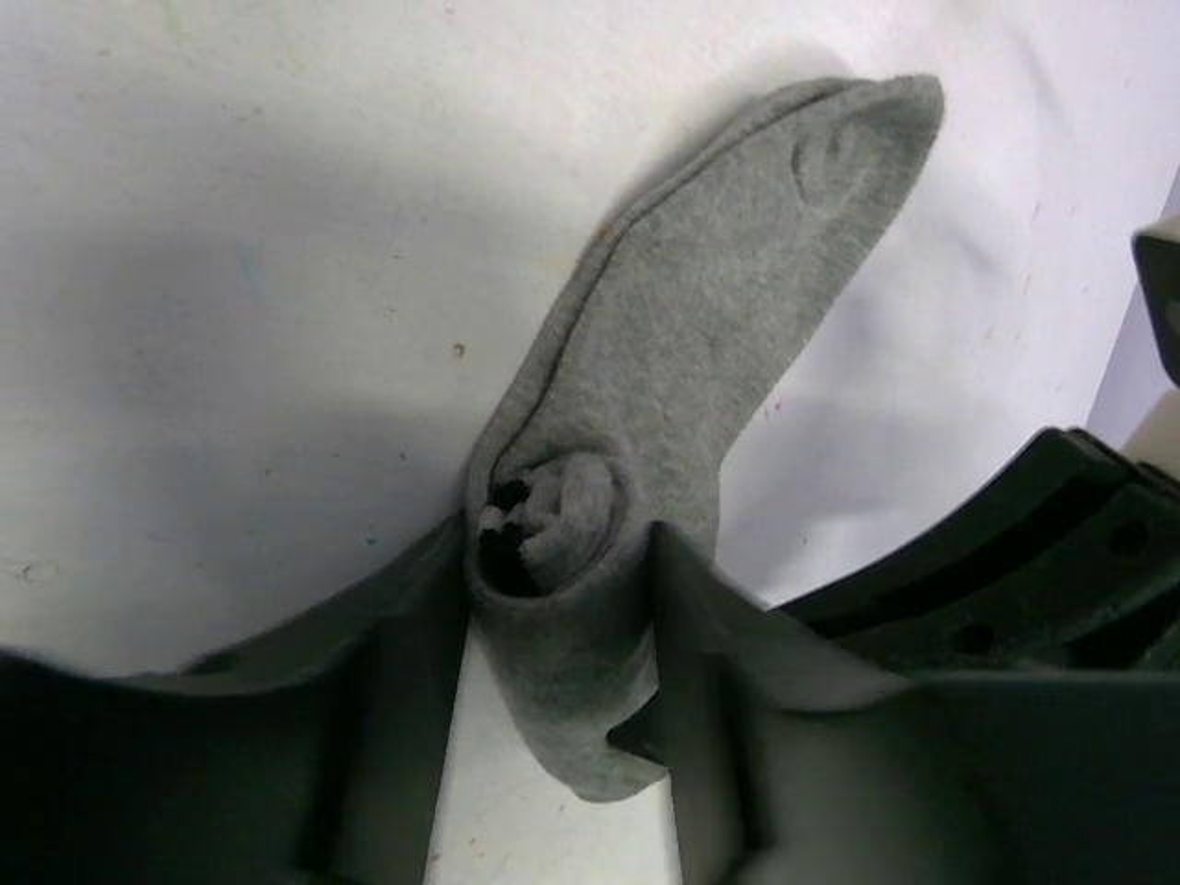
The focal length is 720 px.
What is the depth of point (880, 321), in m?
0.262
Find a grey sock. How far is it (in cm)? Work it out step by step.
Position in the image: (686, 312)
Endpoints: (518, 727), (793, 87)
Size in the image = sqrt((793 - 518)^2 + (727 - 87)^2) = 697 px
Physical size ≈ 16.6 cm
Depth = focal length * physical size / size in the image = 720 * 16.6 / 697 = 17.1 cm
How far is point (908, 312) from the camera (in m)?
0.276
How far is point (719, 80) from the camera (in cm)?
16.9
